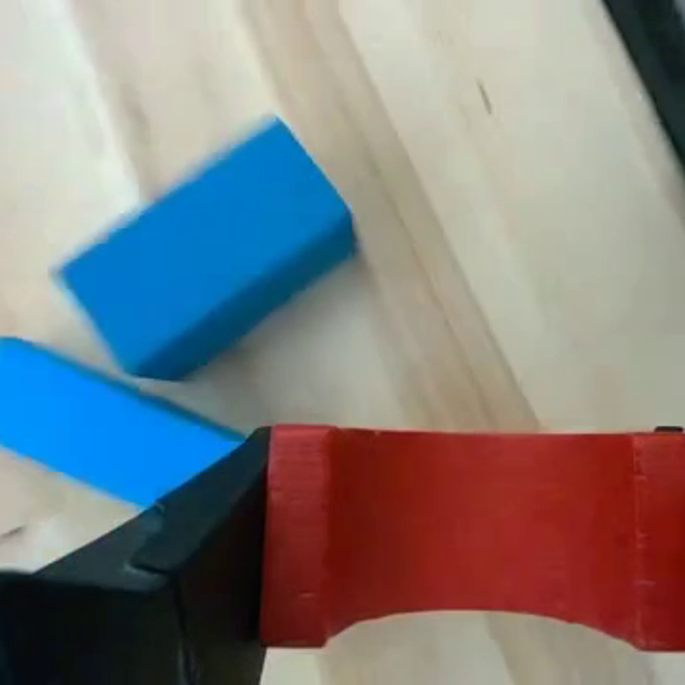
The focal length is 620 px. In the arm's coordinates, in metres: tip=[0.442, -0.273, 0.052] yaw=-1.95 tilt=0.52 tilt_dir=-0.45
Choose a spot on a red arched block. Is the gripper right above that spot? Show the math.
Red arched block: at (529, 524)
Going straight down, the gripper lands at: (475, 455)
Gap right in the image ≈ 0.005 m
Gap up in the image ≈ -0.010 m
Image right, in the arm's axes = (cos(yaw), sin(yaw)) = (cos(-1.95), sin(-1.95)) = (-0.370, -0.929)
Image up, in the arm's axes = (-sin(yaw), cos(yaw)) = (0.929, -0.370)
Move = gap right × image right + gap up × image up = 0.005 × (-0.370, -0.929) + (-0.010) × (0.929, -0.370) = (-0.011, -0.001) m
New position = tip + move = (0.442, -0.273) + (-0.011, -0.001) = (0.431, -0.274) m
Length of the move = √((-0.011)² + (-0.001)²) = 0.011 m
Lined up (within 0.02 m)? 0.011 < 0.02, so yes
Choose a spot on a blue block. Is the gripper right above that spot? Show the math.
Blue block: at (246, 234)
Going straight down, the gripper lands at: (475, 455)
Gap right in the image ≈ -0.047 m
Gap up in the image ≈ 0.048 m
Image right, in the arm's axes = (cos(yaw), sin(yaw)) = (cos(-1.95), sin(-1.95)) = (-0.370, -0.929)
Image up, in the arm's axes = (-sin(yaw), cos(yaw)) = (0.929, -0.370)
Move = gap right × image right + gap up × image up = -0.047 × (-0.370, -0.929) + 0.048 × (0.929, -0.370) = (0.062, 0.026) m
New position = tip + move = (0.442, -0.273) + (0.062, 0.026) = (0.504, -0.247) m
Length of the move = √(0.062² + 0.026²) = 0.067 m
Lined up (within 0.02 m)? 0.067 ≥ 0.02, so no
